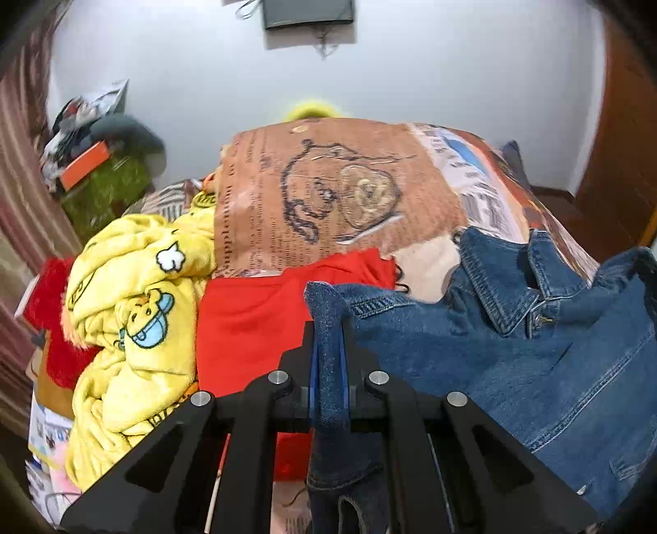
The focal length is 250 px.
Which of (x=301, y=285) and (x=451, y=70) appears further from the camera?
(x=451, y=70)

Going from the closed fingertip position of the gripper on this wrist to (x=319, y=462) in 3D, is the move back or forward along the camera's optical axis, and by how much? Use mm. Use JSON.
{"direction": "back", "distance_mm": 46}

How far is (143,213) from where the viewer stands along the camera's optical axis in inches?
25.47

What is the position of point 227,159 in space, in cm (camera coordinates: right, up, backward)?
(-17.4, 18.0, -38.2)

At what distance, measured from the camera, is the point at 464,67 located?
0.842m

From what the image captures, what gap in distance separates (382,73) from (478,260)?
3.767ft

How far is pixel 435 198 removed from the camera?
377mm

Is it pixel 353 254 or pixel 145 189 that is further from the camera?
pixel 145 189

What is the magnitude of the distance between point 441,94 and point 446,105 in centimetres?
7.1

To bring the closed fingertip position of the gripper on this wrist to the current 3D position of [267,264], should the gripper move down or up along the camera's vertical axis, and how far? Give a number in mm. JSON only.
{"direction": "up", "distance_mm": 34}

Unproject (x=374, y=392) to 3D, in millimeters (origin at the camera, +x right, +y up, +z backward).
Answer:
(13, -38, -68)

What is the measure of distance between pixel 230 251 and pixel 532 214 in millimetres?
576

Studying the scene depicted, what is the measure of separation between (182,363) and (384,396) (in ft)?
0.773

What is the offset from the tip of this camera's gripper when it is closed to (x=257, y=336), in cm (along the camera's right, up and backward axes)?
(-7.3, -3.8, -11.3)

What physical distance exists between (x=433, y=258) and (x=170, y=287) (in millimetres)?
333

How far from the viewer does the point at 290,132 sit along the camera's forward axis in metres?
0.447

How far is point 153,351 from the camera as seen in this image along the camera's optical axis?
8.05 inches

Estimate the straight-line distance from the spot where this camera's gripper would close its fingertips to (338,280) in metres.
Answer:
0.140

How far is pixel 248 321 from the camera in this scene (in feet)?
0.835

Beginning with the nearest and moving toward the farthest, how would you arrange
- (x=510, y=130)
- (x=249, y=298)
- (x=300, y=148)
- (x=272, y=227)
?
(x=249, y=298), (x=272, y=227), (x=300, y=148), (x=510, y=130)

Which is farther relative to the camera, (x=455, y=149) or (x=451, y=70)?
(x=451, y=70)

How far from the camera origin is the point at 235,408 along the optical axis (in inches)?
2.53

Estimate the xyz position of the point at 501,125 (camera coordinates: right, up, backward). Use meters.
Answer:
(1.008, 0.813, -1.055)

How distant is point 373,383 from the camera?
0.070 m

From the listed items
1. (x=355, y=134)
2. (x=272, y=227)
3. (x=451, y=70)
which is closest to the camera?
(x=272, y=227)

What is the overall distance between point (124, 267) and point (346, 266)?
0.293 metres

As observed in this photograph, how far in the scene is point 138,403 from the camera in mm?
174
